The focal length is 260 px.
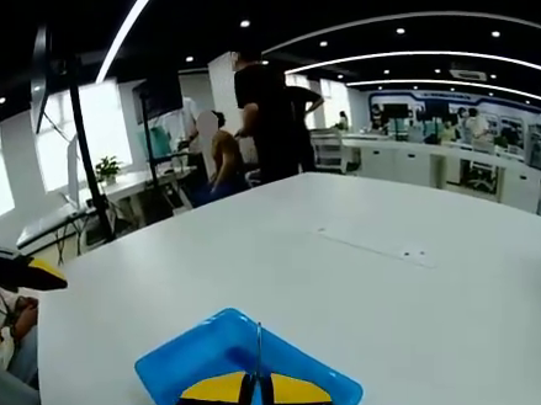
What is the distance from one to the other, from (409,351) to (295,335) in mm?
136

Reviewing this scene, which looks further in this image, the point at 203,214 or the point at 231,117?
the point at 231,117

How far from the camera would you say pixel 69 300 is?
1.201 ft

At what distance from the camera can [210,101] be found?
4721 millimetres

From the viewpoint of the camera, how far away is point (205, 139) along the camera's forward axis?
2.35 meters

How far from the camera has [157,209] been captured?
8.485ft

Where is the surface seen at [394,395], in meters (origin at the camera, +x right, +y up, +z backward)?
(0.121, -0.171, -0.170)

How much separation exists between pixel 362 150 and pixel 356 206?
6.875 feet

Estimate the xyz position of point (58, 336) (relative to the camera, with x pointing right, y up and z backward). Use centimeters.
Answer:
(-33.7, -19.5, -26.7)

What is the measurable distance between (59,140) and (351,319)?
4.55 metres

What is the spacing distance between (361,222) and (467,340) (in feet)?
1.28

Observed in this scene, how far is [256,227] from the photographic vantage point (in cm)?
62.2

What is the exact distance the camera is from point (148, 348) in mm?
258

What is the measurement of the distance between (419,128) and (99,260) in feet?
17.65

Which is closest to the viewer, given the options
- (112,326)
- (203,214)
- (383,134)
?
(112,326)

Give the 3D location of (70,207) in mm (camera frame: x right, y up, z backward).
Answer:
(-681, 15, -706)

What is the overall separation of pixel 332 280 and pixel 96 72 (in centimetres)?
453.9

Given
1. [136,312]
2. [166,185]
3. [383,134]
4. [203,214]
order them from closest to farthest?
[136,312] → [203,214] → [166,185] → [383,134]

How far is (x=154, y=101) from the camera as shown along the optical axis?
171.7 cm

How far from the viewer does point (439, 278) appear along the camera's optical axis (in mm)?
335

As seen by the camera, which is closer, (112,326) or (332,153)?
(112,326)

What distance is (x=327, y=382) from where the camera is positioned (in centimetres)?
16.2

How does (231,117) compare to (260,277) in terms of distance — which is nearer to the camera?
(260,277)
